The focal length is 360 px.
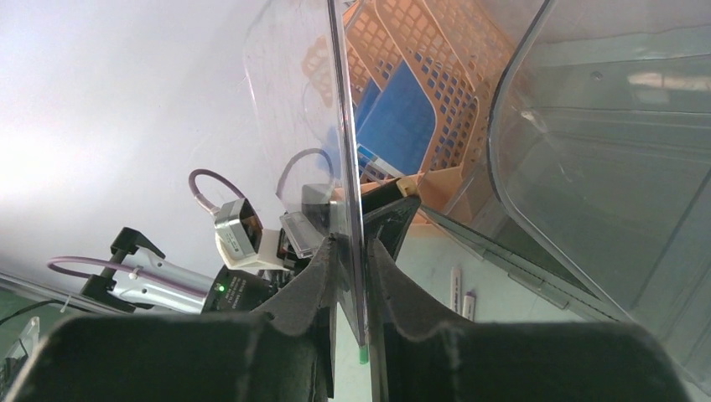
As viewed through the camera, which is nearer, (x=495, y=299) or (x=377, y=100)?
(x=495, y=299)

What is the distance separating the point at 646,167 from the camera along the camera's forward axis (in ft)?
1.180

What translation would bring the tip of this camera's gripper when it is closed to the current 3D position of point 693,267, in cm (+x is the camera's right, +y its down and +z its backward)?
(29.1, 4.0, -16.0)

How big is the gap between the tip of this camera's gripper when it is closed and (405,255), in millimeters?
477

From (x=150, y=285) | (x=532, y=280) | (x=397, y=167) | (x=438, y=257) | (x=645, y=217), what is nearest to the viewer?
(x=645, y=217)

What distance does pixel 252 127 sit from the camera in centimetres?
94.5

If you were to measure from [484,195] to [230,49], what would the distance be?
0.709 metres

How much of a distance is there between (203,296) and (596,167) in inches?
20.07

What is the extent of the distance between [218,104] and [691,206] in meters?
0.903

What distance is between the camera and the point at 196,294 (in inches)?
19.22

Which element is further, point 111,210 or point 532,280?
point 111,210

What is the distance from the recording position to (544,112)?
42.7cm

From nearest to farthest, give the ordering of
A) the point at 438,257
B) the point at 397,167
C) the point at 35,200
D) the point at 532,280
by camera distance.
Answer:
the point at 532,280, the point at 438,257, the point at 397,167, the point at 35,200

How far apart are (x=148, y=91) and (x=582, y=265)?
91.4 cm

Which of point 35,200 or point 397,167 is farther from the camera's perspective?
point 35,200

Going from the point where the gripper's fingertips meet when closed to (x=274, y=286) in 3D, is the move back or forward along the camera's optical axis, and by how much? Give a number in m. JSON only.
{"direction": "forward", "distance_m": 0.212}

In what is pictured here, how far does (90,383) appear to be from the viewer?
0.030 m

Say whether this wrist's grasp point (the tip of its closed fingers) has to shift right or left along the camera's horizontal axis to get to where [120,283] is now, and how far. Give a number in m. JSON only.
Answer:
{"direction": "left", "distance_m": 0.316}

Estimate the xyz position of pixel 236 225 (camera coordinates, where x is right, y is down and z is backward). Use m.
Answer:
(-0.101, 0.020, -0.297)

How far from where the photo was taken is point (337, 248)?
126 mm

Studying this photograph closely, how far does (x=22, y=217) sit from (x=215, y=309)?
78.9 centimetres

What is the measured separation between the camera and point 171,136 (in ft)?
2.886

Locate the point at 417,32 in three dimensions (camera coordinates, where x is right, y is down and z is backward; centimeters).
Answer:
(9.5, -27.2, -57.9)

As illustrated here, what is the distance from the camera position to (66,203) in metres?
0.838

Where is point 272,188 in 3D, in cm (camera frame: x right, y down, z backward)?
(-24.0, -3.5, -101.6)

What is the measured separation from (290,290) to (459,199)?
1.458 feet

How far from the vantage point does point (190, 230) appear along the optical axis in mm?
962
